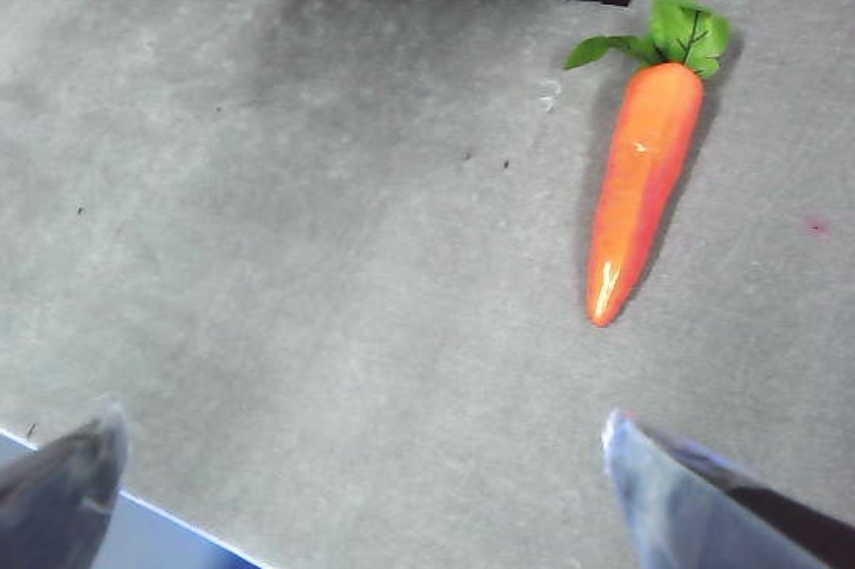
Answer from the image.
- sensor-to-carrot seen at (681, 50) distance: 14.8 inches
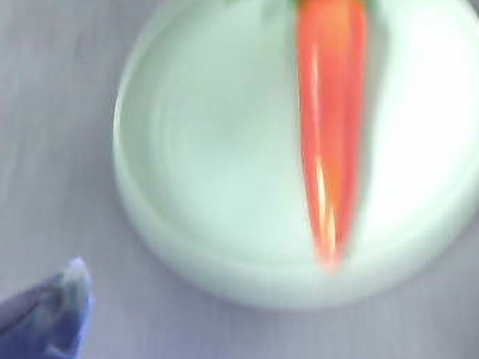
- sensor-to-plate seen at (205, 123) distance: 14.0 inches
